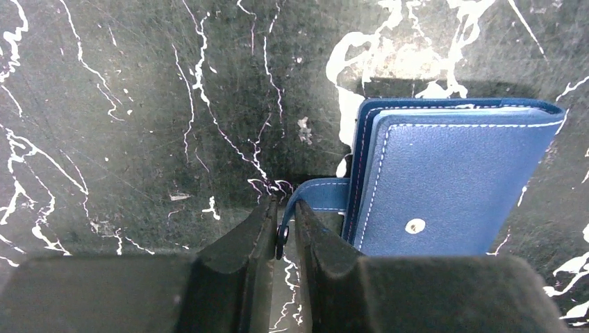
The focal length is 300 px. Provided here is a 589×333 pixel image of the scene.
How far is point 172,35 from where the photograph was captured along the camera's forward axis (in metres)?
0.108

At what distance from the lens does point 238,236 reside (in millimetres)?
94

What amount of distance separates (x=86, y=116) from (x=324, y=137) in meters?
0.102

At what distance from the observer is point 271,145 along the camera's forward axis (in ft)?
0.441

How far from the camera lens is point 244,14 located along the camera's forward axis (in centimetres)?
10.4

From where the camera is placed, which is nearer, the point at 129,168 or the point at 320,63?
the point at 320,63

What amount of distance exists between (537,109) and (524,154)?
1.8 centimetres

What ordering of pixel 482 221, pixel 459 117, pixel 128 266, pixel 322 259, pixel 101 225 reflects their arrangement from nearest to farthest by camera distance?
pixel 128 266
pixel 322 259
pixel 459 117
pixel 482 221
pixel 101 225

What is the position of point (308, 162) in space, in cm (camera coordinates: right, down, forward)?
(0.9, -0.3, 14.0)

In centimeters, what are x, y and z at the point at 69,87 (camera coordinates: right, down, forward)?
(-8.8, -3.3, 11.9)

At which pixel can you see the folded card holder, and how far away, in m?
(451, 180), 0.119 m

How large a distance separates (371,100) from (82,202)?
150 mm

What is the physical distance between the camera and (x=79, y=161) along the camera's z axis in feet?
0.456

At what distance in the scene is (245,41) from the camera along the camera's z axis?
4.31 inches

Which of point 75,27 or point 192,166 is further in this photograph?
point 192,166

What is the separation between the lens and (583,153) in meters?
0.138

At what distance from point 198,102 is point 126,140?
0.129 ft

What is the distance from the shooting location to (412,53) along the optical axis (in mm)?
112
